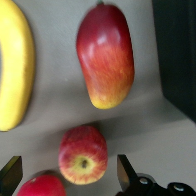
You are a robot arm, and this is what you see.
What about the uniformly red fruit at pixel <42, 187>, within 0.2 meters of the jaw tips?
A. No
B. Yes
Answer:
B
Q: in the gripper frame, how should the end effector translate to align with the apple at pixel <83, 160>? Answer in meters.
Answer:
0.013 meters right, then 0.018 meters down.
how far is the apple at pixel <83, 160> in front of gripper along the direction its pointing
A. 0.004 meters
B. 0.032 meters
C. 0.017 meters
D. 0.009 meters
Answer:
B
